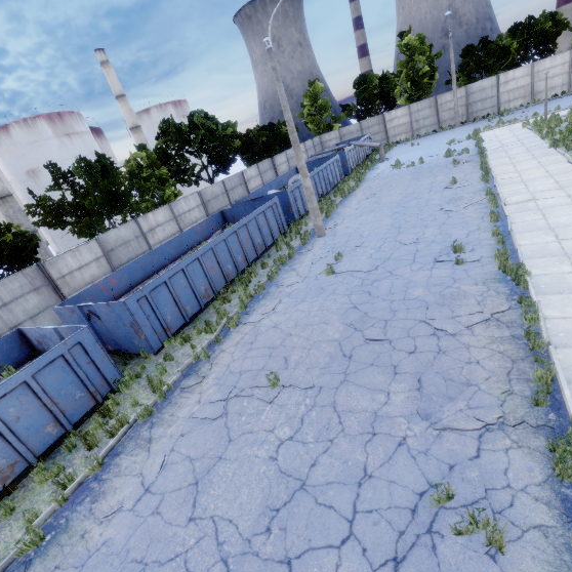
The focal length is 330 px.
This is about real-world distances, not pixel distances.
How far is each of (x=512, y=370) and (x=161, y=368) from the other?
9.02 metres

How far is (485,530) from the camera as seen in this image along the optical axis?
164 inches

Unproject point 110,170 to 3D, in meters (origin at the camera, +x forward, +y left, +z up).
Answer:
(20.03, 10.71, 6.99)

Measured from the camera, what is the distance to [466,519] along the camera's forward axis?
4.36 m

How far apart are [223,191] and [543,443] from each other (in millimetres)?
24880

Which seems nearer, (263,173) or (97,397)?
(97,397)

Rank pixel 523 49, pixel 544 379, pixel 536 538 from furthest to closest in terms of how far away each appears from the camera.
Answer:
pixel 523 49 > pixel 544 379 > pixel 536 538

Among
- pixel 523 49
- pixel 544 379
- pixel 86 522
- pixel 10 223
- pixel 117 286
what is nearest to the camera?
pixel 544 379

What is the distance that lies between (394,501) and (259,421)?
125 inches

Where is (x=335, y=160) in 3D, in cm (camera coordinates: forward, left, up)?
(2875, -428, 1082)

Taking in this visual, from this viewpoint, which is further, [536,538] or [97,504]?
[97,504]

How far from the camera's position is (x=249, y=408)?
7.59m

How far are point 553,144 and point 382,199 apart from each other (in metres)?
8.98

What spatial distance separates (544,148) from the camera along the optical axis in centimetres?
1910

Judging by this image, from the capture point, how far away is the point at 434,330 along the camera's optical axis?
8043 mm

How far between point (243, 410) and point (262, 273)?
28.1 ft

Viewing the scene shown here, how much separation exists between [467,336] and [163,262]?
47.4 feet

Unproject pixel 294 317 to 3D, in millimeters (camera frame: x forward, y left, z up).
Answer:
(10752, -279, -1038)

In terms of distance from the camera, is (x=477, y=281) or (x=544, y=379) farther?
(x=477, y=281)

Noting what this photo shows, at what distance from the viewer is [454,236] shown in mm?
12448

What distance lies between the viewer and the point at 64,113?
44.7 meters

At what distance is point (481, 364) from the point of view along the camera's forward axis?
6673 millimetres

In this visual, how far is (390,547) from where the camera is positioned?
435cm
